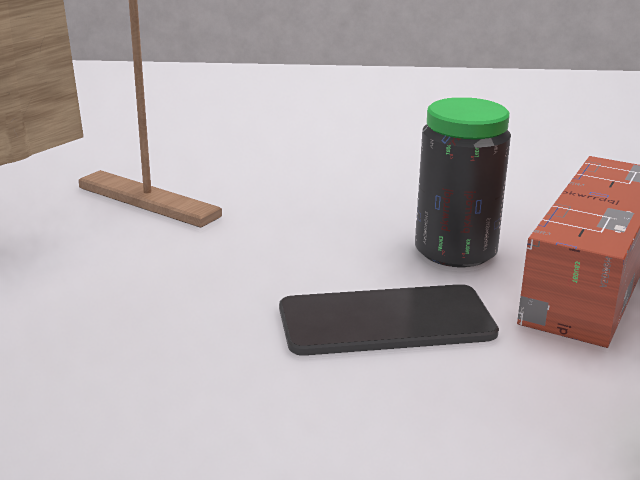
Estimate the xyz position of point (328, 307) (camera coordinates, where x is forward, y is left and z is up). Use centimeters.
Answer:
(68.9, -0.6, -5.1)

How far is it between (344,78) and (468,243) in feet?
1.901

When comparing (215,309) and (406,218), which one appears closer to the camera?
(215,309)

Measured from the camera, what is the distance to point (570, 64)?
3.734 m

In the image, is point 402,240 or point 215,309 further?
point 402,240

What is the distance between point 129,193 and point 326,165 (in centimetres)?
22.0

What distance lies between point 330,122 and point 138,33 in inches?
13.73

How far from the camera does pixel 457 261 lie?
29.90 inches

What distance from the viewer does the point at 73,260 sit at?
0.770 metres

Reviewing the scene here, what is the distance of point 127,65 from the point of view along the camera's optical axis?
132.1cm

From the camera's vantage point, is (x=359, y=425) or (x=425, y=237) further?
(x=425, y=237)

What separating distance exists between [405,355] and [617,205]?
8.36 inches

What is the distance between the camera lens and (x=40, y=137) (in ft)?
2.395

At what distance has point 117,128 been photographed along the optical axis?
3.521ft

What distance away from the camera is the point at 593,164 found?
0.786m

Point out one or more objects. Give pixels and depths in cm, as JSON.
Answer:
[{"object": "jar", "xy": [462, 181], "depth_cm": 72.8}]

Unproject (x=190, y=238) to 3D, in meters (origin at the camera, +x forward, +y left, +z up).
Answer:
(0.811, 0.116, 0.001)

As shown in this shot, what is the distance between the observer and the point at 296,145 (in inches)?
40.55
